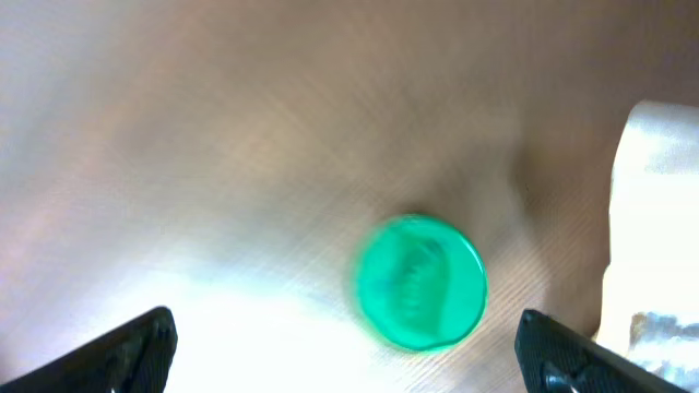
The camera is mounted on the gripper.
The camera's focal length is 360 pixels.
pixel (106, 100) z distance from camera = 36.9 cm
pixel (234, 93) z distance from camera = 33.3 cm
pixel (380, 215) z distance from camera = 28.9 cm
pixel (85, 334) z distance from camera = 36.0 cm
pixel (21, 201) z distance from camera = 39.0 cm
